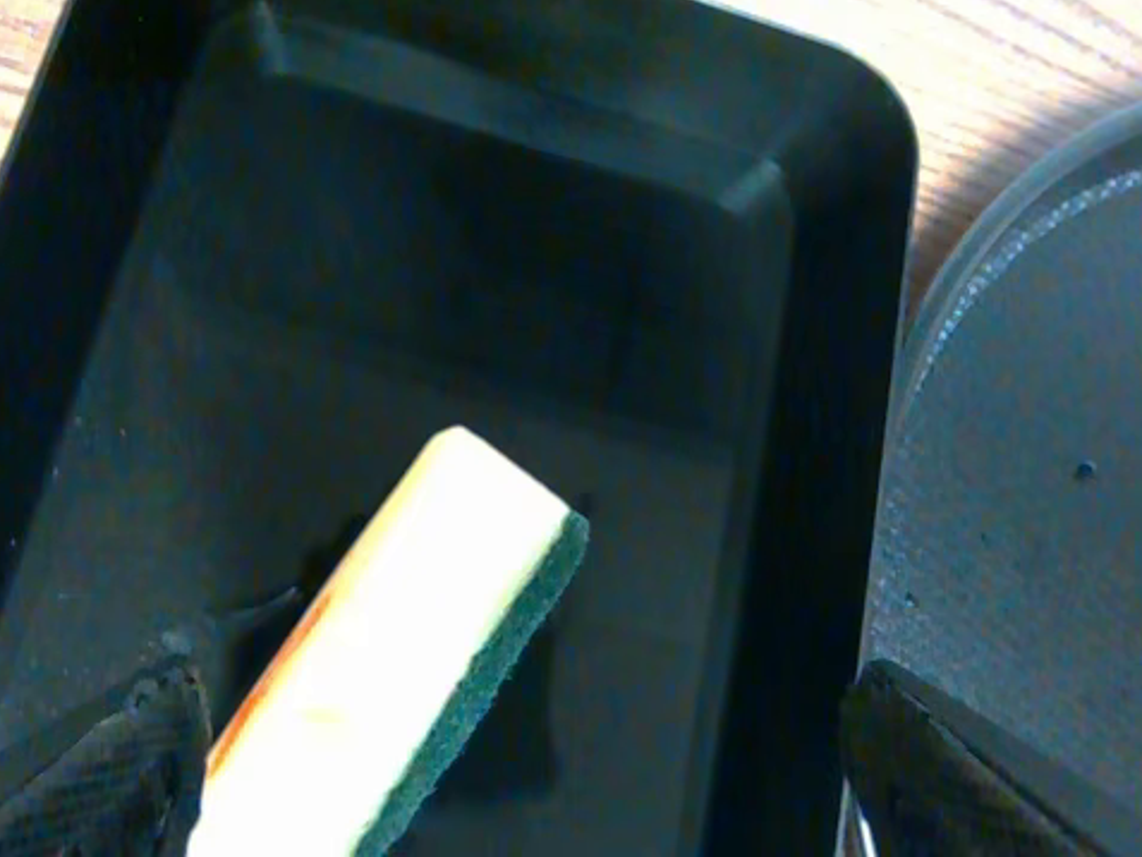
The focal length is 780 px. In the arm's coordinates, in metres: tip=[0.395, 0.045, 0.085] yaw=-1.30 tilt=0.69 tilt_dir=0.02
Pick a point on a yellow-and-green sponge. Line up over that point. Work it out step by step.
Yellow-and-green sponge: pixel (391, 666)
Where the gripper would land: (474, 670)
Error right in the image: about -0.014 m
Error up in the image: about 0.001 m
Image right, in the arm's axes = (cos(yaw), sin(yaw)) = (cos(-1.30), sin(-1.30)) = (0.267, -0.964)
Image up, in the arm's axes = (-sin(yaw), cos(yaw)) = (0.964, 0.267)
Move = error right * image right + error up * image up = -0.014 * (0.267, -0.964) + 0.001 * (0.964, 0.267) = (-0.003, 0.014) m
Goal = tip + move = (0.395, 0.045) + (-0.003, 0.014) = (0.392, 0.059) m
Length of the move = sqrt((-0.003)^2 + 0.014^2) = 0.014 m
Lined up to begin with (within 0.02 m)? 0.014 < 0.02, so yes
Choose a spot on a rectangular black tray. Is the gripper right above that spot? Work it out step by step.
Rectangular black tray: pixel (810, 283)
Where the gripper would land: (474, 670)
Error right in the image: about 0.096 m
Error up in the image: about 0.097 m
Image right, in the arm's axes = (cos(yaw), sin(yaw)) = (cos(-1.30), sin(-1.30)) = (0.267, -0.964)
Image up, in the arm's axes = (-sin(yaw), cos(yaw)) = (0.964, 0.267)
Move = error right * image right + error up * image up = 0.096 * (0.267, -0.964) + 0.097 * (0.964, 0.267) = (0.119, -0.067) m
Goal = tip + move = (0.395, 0.045) + (0.119, -0.067) = (0.514, -0.022) m
Length of the move = sqrt(0.119^2 + (-0.067)^2) = 0.137 m
Lined up (within 0.02 m)? 0.137 >= 0.02, so no
